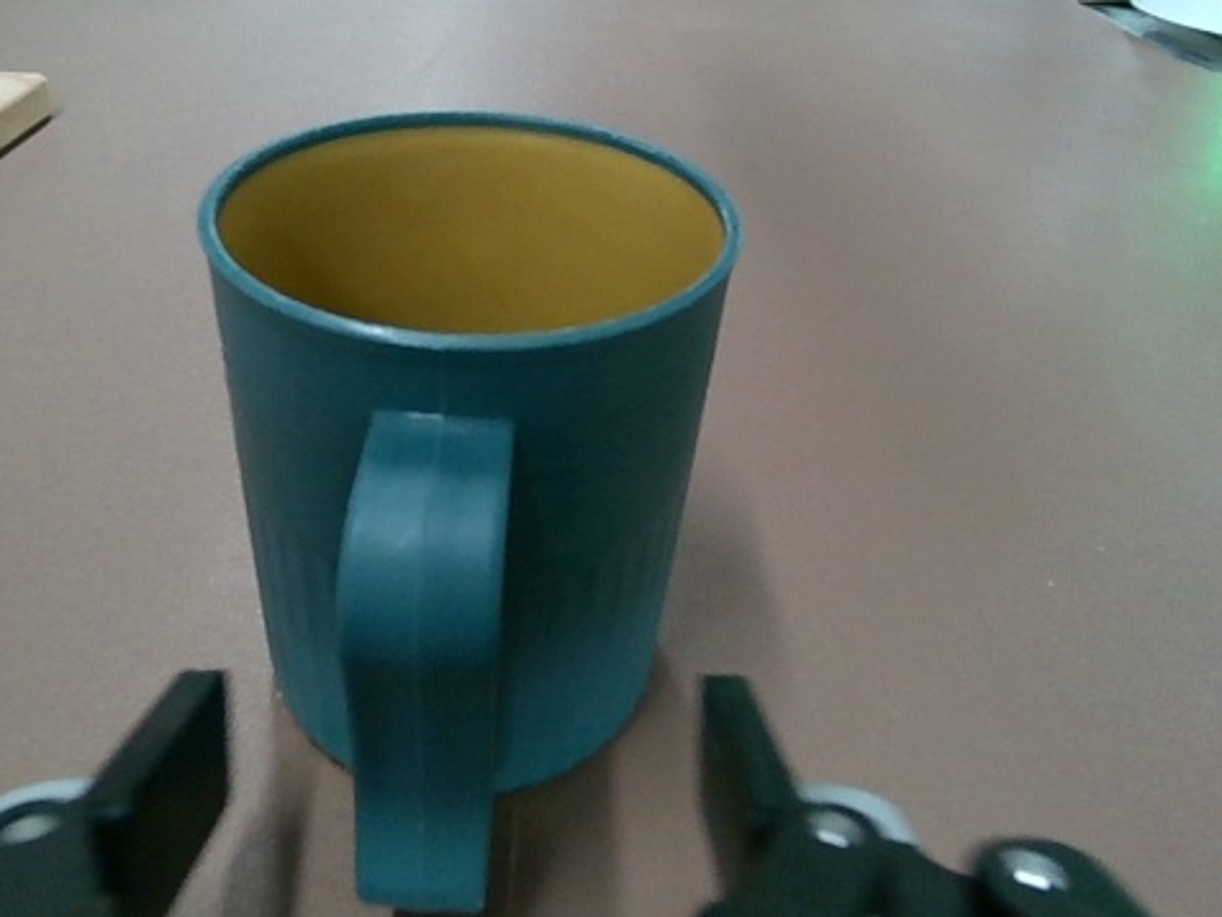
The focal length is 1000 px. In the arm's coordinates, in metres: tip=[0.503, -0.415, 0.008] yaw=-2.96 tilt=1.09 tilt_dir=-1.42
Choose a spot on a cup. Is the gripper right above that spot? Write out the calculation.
Cup: at (473, 448)
Spot straight below the gripper: (466, 705)
Gap right in the image: about 0.001 m
Gap up in the image: about -0.010 m (measured parallel to the ground, though from here the point appears above the landing spot)
Image right, in the arm's axes = (cos(yaw), sin(yaw)) = (cos(-2.96), sin(-2.96)) = (-0.984, -0.181)
Image up, in the arm's axes = (-sin(yaw), cos(yaw)) = (0.181, -0.984)
Move = gap right * image right + gap up * image up = 0.001 * (-0.984, -0.181) + (-0.010) * (0.181, -0.984) = (-0.003, 0.010) m
New position = tip + move = (0.503, -0.415) + (-0.003, 0.010) = (0.500, -0.405) m
Length of the move = sqrt((-0.003)^2 + 0.010^2) = 0.010 m
Lined up (within 0.02 m)? 0.010 < 0.02, so yes
